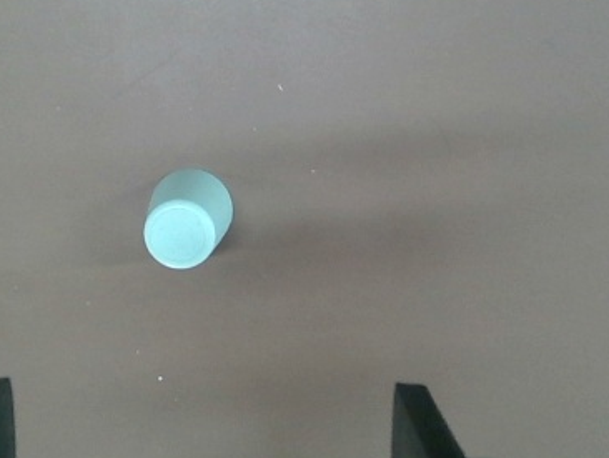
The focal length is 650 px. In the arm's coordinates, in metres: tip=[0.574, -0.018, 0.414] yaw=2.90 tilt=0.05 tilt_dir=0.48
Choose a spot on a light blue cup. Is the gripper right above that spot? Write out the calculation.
Light blue cup: at (190, 210)
Going straight down, the gripper lands at: (252, 161)
Offset right in the picture ≈ -0.046 m
Offset up in the picture ≈ -0.026 m
Picture right, in the arm's axes = (cos(yaw), sin(yaw)) = (cos(2.90), sin(2.90)) = (-0.971, 0.239)
Picture up, in the arm's axes = (-sin(yaw), cos(yaw)) = (-0.239, -0.971)
Move = offset right · picture right + offset up · picture up = -0.046 · (-0.971, 0.239) + (-0.026) · (-0.239, -0.971) = (0.051, 0.014) m
Goal = tip + move = (0.574, -0.018) + (0.051, 0.014) = (0.625, -0.004) m
Distance to move = √(0.051² + 0.014²) = 0.053 m
Lined up (within 0.02 m)? 0.053 ≥ 0.02, so no
